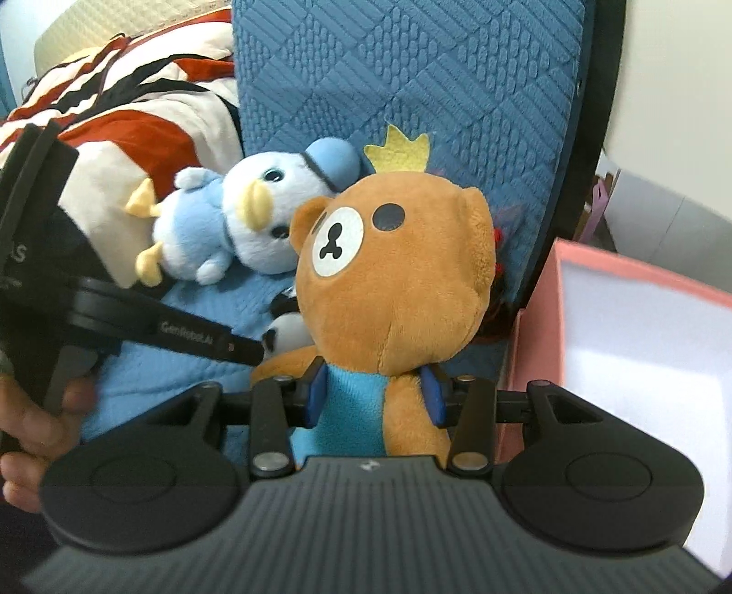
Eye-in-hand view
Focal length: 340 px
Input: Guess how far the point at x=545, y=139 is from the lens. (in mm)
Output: about 225 millimeters
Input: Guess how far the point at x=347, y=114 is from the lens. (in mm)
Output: about 314 millimeters
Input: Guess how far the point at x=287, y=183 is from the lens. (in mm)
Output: about 306 millimeters
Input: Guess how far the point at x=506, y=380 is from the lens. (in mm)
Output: about 258 millimeters
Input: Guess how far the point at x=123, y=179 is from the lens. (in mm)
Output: about 297 millimeters
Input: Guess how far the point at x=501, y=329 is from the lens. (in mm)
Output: about 303 millimeters
